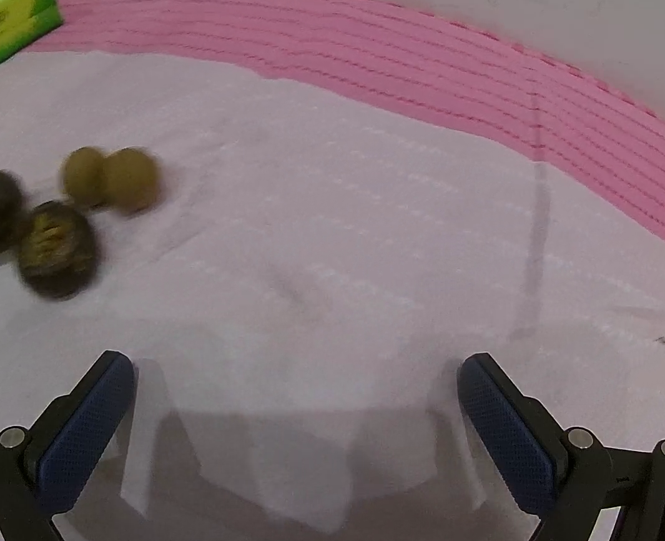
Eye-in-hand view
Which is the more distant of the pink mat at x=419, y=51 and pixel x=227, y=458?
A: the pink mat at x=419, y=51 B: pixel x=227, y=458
A
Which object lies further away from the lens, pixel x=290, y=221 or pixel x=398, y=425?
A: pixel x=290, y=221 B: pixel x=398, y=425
A
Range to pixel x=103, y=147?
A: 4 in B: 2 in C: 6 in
C
